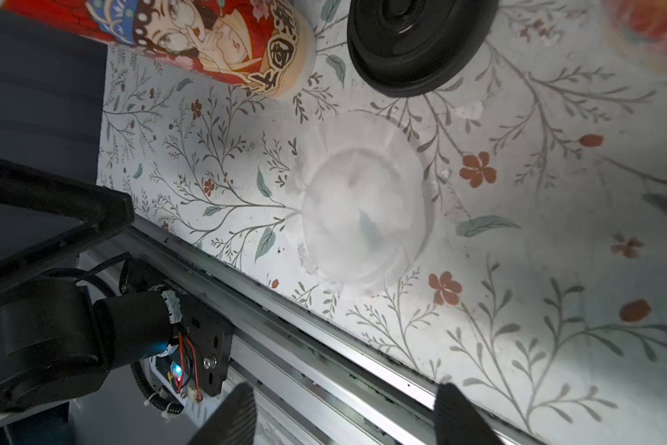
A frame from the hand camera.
Q: How far to go forward till I'm level with the black lid near (424,5)? (in m)
A: About 0.133 m, forward only.
Q: As seen by the hand camera, should the hand move up or down to line up on the black lid near (424,5)?
A: Camera frame says up.
Q: Estimate how far the black lid near (424,5) sits to the left or right of the gripper tips. (in m)
A: Looks like 0.039 m to the right.
